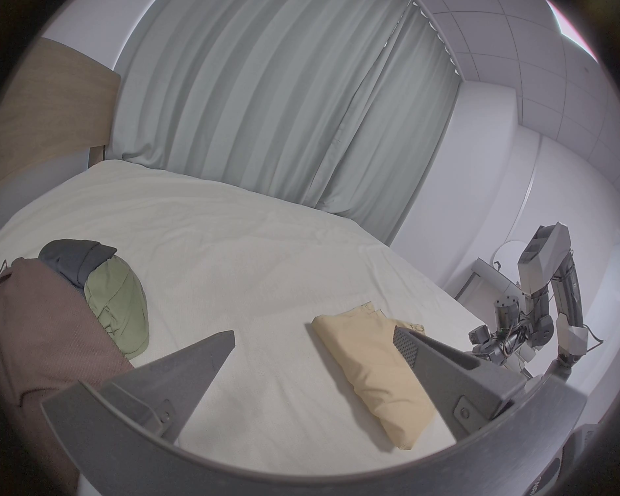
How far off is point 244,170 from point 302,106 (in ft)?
1.852

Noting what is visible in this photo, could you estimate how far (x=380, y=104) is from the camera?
1.068 m

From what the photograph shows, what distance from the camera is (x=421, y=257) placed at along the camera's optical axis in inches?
74.24

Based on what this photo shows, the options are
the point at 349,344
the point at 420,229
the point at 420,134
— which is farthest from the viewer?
the point at 420,229

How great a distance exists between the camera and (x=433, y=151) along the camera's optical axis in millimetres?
1590

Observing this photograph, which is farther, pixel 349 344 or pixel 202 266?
pixel 202 266

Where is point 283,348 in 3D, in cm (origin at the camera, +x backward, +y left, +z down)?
(-23.8, 4.0, 15.5)

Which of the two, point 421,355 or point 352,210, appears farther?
point 352,210

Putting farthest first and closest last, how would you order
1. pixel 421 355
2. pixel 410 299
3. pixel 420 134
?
pixel 420 134 > pixel 410 299 > pixel 421 355

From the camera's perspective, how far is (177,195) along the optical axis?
53.1 cm

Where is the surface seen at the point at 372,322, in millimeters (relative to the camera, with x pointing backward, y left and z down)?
(-312, -126, 149)

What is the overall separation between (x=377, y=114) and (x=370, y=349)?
1593 millimetres

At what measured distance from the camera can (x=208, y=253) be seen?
0.351 metres

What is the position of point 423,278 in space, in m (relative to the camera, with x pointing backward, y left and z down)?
(-0.918, -0.696, 0.190)

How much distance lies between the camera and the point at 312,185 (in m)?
1.275

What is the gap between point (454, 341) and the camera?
0.419 metres

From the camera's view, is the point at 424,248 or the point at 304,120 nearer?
the point at 304,120

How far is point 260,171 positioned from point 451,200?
209.3 centimetres

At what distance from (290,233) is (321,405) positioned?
56.8 centimetres

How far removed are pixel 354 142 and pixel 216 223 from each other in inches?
48.71

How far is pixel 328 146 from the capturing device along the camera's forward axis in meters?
1.145

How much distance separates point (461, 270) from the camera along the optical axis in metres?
1.710

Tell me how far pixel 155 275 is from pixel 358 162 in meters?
1.481
